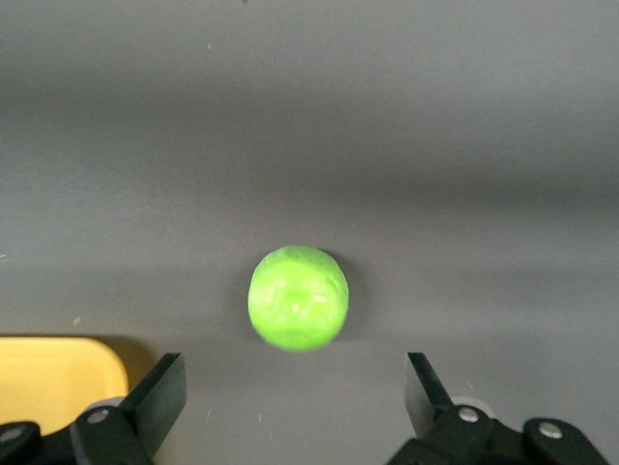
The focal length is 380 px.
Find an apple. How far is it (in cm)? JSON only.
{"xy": [299, 296], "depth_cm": 23.6}
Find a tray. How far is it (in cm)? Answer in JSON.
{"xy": [58, 373], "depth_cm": 30.6}
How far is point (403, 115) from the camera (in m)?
0.304
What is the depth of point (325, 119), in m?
0.303
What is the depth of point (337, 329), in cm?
24.8
